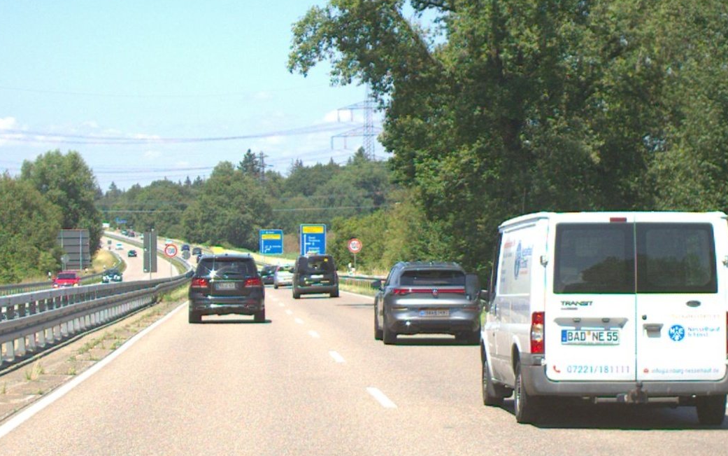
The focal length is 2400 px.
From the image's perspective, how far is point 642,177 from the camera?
7686cm

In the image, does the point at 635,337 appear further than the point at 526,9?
No

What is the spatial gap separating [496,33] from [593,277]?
51195mm

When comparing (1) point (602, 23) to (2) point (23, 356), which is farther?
(1) point (602, 23)

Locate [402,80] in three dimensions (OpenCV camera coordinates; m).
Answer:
(1.25, -4.81, 78.67)

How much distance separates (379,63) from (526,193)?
6.90 metres

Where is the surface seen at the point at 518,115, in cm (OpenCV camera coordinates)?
(479, -343, 7449)

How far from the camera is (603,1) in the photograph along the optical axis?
7298 cm

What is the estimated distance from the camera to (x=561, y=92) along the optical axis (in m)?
75.5

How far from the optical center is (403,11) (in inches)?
2988

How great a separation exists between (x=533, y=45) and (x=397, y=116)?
29.8 feet

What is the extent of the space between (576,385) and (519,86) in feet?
191

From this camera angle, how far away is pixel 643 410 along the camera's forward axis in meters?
20.6

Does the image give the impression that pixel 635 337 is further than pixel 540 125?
No

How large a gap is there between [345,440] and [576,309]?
2.45m

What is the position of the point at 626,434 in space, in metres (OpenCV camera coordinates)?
(2.46, 1.92, 22.60)

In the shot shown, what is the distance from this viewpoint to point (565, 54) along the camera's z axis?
72037mm

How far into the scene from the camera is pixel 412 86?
256 feet

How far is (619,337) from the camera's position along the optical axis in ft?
67.5

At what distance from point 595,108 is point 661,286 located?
187 feet

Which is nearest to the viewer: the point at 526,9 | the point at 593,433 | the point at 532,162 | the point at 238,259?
the point at 593,433

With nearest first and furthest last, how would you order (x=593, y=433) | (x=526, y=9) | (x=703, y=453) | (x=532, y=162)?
(x=703, y=453)
(x=593, y=433)
(x=526, y=9)
(x=532, y=162)

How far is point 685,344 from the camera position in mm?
20616
